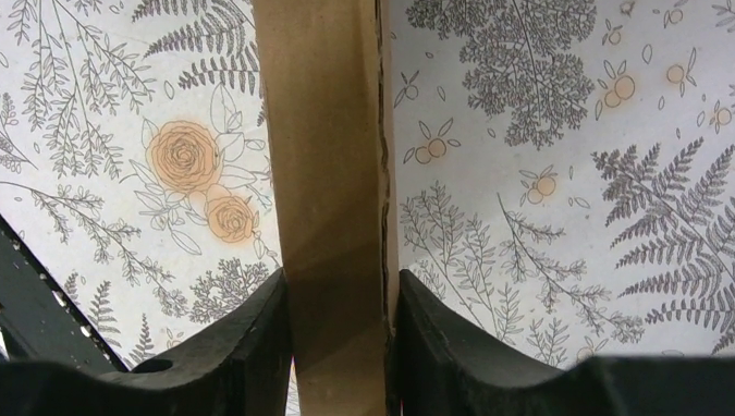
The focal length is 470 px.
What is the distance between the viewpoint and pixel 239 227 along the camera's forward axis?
0.854 feet

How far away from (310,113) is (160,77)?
165mm

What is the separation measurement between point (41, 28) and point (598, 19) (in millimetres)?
278

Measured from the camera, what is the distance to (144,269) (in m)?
0.268

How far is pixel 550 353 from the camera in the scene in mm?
276

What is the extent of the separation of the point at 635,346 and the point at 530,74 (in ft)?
0.550

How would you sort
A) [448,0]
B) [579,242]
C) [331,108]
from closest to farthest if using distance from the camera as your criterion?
[331,108], [448,0], [579,242]

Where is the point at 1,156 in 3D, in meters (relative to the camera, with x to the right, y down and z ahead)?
(-0.204, -0.029, 0.252)

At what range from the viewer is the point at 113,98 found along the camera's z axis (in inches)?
9.59

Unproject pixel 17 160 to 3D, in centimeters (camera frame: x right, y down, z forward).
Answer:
(-19.5, -2.7, 25.3)

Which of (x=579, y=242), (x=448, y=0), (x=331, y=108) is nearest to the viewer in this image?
(x=331, y=108)

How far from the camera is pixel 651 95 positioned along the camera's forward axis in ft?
0.785

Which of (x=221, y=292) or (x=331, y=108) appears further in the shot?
(x=221, y=292)

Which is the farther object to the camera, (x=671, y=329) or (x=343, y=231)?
(x=671, y=329)

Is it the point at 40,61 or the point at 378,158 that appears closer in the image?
the point at 378,158

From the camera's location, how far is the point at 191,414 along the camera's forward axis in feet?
0.171

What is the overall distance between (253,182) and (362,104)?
155mm

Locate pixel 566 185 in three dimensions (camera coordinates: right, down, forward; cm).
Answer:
(10.4, -1.2, 25.1)

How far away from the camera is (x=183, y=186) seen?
0.255 meters

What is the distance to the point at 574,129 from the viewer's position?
0.244m

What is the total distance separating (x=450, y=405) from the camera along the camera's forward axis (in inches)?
2.66

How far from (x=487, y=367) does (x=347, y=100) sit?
68 mm

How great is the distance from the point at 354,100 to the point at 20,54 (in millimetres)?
226
